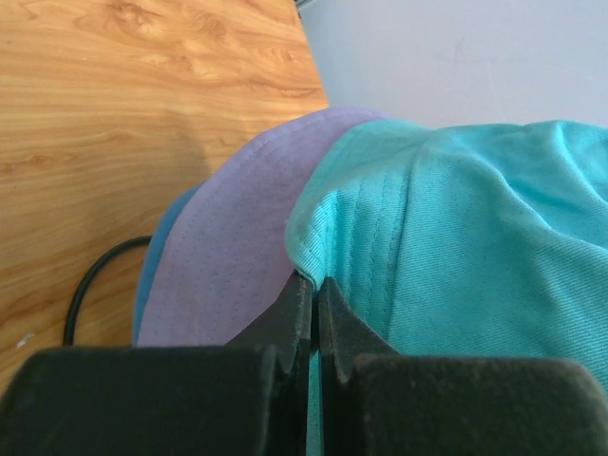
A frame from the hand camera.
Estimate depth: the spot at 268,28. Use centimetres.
approximately 53.5 centimetres

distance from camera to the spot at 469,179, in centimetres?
approximately 14.4 centimetres

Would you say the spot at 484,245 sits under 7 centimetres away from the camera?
no

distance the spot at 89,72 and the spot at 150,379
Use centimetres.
approximately 30.7 centimetres

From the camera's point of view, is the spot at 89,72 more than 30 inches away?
no

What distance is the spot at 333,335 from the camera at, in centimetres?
approximately 8.7 centimetres

